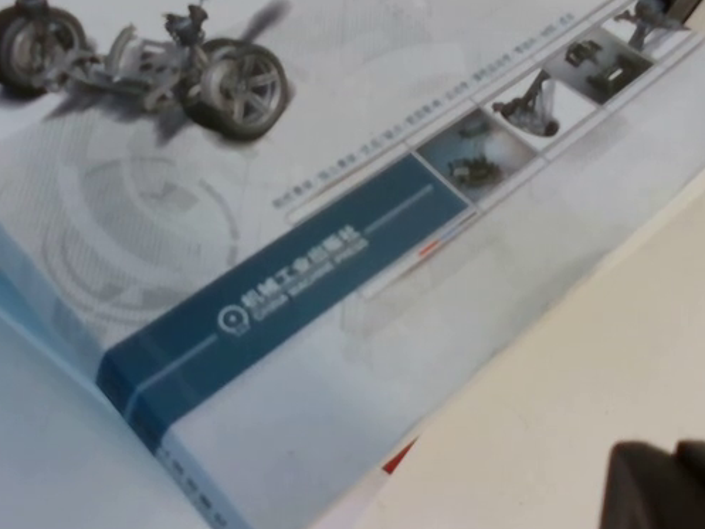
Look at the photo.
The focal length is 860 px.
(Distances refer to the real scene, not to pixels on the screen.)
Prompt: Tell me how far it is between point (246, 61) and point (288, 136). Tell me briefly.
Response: ~25 mm

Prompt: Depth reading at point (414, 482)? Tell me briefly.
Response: About 294 mm from the camera.

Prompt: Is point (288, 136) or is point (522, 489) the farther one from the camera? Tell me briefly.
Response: Point (522, 489) is further away.

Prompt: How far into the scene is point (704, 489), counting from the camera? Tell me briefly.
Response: Point (704, 489) sits about 101 mm away.

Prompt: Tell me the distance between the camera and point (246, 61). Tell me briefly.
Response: The camera is 218 mm from point (246, 61).

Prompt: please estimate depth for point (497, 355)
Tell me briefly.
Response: About 185 mm from the camera.

